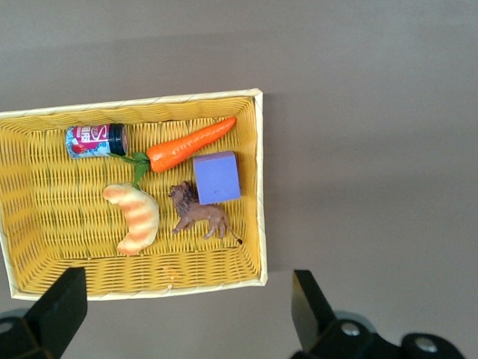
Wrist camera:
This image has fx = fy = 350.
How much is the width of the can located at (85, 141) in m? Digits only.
0.044
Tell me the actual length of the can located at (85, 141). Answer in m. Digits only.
0.083
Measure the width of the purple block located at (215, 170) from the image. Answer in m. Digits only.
0.059
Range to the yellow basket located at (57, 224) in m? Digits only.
0.563
